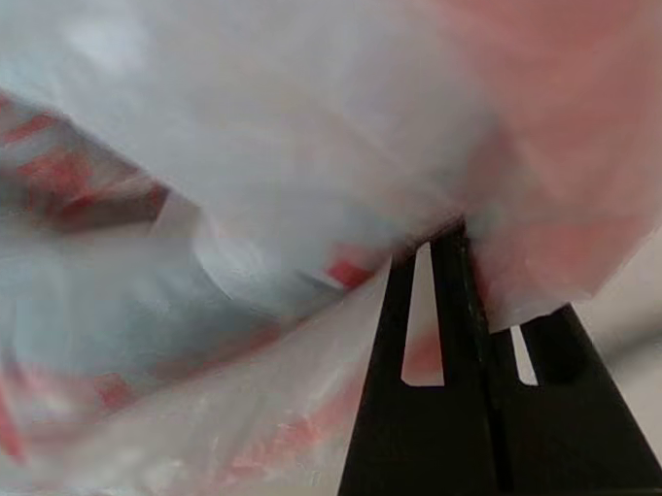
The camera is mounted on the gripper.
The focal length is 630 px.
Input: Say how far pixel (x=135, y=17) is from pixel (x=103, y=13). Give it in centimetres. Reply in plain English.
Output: 0.7 cm
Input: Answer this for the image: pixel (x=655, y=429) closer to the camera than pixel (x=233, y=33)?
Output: No.
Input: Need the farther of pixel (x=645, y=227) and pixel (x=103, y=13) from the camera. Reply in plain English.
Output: Pixel (x=645, y=227) is further.
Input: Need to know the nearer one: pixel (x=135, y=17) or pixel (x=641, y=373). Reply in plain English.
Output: Pixel (x=135, y=17) is the nearer one.
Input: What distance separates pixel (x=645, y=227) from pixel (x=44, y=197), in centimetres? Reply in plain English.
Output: About 30.7 cm.
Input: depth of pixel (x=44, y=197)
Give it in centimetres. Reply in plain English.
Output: Close to 14.9 cm.
